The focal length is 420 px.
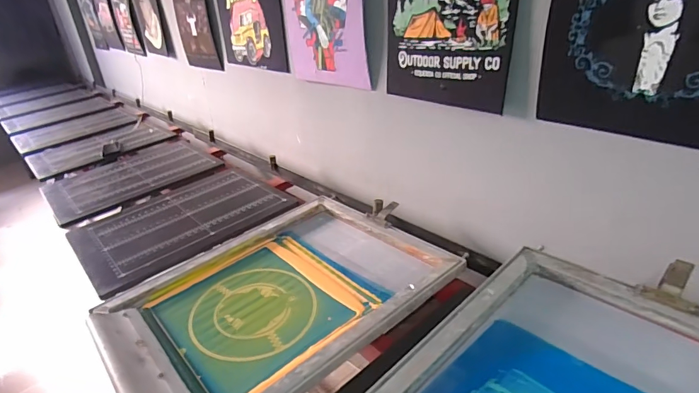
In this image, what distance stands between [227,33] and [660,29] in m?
1.22

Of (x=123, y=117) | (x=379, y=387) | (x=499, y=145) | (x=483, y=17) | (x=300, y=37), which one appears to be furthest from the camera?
(x=123, y=117)

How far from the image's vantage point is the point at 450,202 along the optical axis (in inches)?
42.68

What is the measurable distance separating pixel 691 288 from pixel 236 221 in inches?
38.02

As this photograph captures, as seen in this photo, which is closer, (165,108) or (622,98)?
(622,98)

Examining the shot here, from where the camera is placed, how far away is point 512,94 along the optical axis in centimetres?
83.9

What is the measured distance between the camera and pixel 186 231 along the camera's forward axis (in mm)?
1104

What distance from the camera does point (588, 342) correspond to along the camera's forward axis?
2.282 feet

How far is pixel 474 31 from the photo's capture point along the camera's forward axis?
84.0 centimetres

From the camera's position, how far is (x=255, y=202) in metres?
1.23

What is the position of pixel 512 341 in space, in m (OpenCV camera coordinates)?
(0.242, 0.220, 0.667)

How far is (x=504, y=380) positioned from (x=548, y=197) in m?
0.47

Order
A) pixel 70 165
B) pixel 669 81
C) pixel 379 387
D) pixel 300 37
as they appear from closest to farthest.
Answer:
pixel 379 387 → pixel 669 81 → pixel 300 37 → pixel 70 165

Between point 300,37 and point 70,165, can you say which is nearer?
point 300,37

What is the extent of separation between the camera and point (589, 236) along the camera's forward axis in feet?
2.95

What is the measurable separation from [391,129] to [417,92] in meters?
0.18

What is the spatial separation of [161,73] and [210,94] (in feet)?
1.40

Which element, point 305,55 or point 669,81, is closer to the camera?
point 669,81

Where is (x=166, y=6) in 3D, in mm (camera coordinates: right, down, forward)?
(-760, -784, 1661)

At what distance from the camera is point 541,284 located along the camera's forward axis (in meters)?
0.76

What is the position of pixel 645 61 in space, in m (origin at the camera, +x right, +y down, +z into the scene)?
(0.429, -0.198, 0.681)

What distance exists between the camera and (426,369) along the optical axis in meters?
0.61

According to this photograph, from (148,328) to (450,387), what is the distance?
22.03 inches
